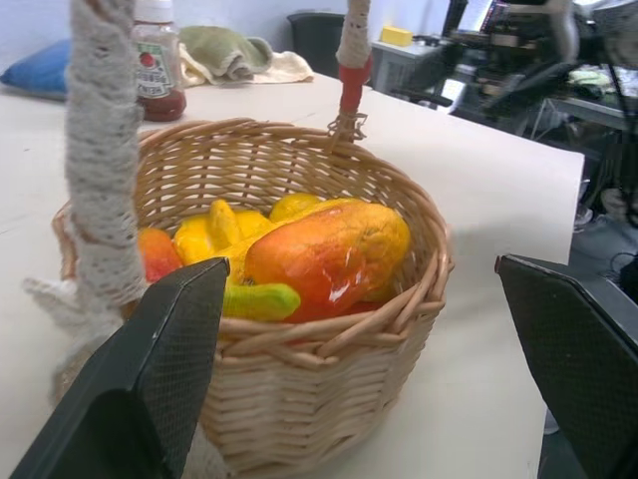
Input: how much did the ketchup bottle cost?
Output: Can't tell from the photo.
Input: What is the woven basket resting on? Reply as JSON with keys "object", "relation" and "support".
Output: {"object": "woven basket", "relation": "on", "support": "white table"}
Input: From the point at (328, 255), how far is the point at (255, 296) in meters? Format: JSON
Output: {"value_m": 0.05}
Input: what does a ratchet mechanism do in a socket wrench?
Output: Drives one way, slips freely the other.
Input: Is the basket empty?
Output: No, there's produce in it.
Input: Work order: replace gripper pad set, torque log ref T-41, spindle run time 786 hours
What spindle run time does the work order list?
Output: The work order lists a spindle run time of 786 hours.
